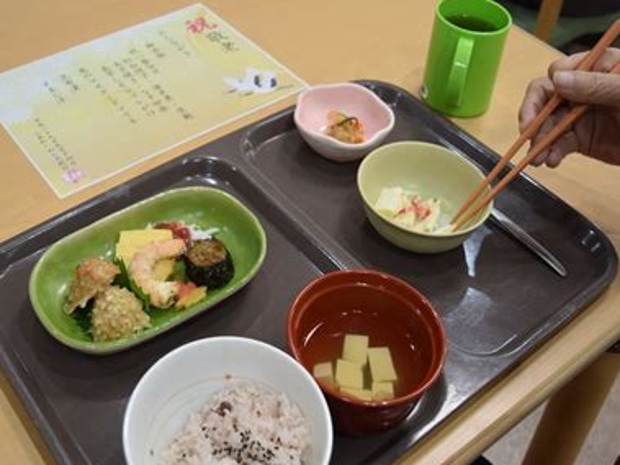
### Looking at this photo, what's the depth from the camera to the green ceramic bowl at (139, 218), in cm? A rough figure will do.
69

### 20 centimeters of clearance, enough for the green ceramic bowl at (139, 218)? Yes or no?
yes

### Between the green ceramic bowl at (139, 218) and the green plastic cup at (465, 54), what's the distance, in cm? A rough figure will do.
27

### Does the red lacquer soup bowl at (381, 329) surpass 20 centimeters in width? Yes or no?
no

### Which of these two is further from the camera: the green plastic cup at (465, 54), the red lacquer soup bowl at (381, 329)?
green plastic cup

